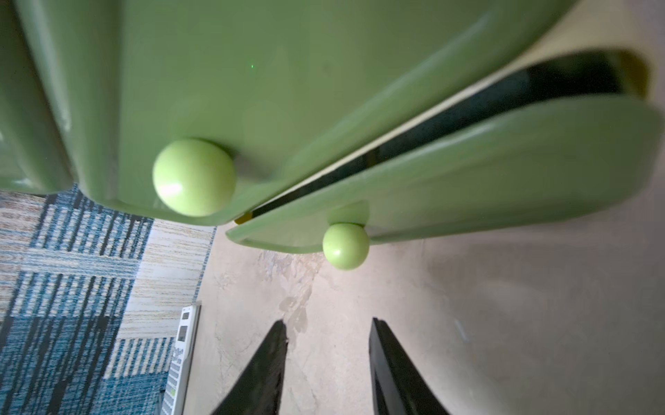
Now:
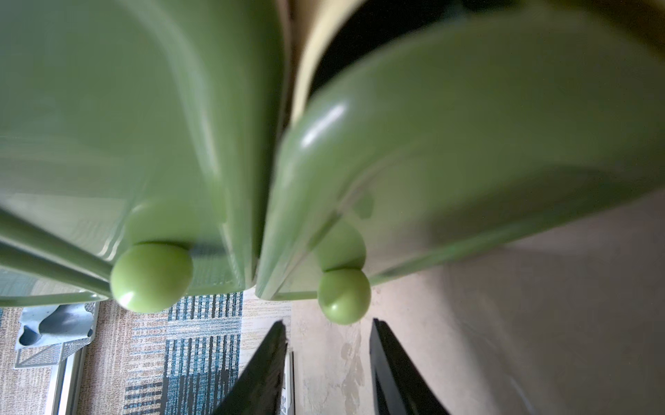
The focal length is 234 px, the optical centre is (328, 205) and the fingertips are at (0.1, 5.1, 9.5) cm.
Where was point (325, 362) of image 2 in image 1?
[254, 315]
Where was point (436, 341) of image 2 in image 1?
[397, 296]
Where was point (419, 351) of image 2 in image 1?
[378, 302]
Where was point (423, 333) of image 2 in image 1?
[385, 290]
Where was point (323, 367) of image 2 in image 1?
[250, 319]
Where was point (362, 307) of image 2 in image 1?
[360, 259]
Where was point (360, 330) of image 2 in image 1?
[312, 286]
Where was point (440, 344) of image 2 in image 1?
[400, 298]
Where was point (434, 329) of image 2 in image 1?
[397, 286]
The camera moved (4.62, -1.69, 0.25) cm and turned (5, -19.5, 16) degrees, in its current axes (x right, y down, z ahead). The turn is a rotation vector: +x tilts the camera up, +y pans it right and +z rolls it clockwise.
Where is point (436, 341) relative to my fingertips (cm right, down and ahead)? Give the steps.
Match in image 1: (397, 296)
Lens distortion: small
Corrected for the turn = (397, 296) rotated by (-5, 19.5, -16) degrees = (536, 301)
Disparity in x = 536 - 436 = 100 px
Pixels from centre = 536 - 328 = 208 px
Depth = (focal length · move right - pixels from centre · move ahead) / disparity = (234 · 4.62 - 208 · 0.25) / 100 = (1081.08 - 52) / 100 = 1029.08 / 100 = 10.3 cm
Right of the camera ≈ 4.8 cm
Down from the camera ≈ 5.6 cm
From the fingertips = (right, down, depth) - fingertips = (4.8, 5.6, 10.3) - (0.1, 5.1, 9.5) = (4.7, 0.5, 0.8) cm
Is that point where the fingertips would close? maybe
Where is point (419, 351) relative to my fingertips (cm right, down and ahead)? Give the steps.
Match in image 1: (378, 302)
Lens distortion: small
Corrected for the turn = (378, 302) rotated by (-5, 19.5, -16) degrees = (511, 312)
Disparity in x = 511 - 419 = 92 px
Pixels from centre = 511 - 328 = 183 px
Depth = (focal length · move right - pixels from centre · move ahead) / disparity = (234 · 4.62 - 183 · 0.25) / 92 = (1081.08 - 45.75) / 92 = 1035.33 / 92 = 11.3 cm
Right of the camera ≈ 4.4 cm
Down from the camera ≈ 6.6 cm
From the fingertips = (right, down, depth) - fingertips = (4.4, 6.6, 11.3) - (0.1, 5.1, 9.5) = (4.3, 1.5, 1.8) cm
Is that point where the fingertips would close? no
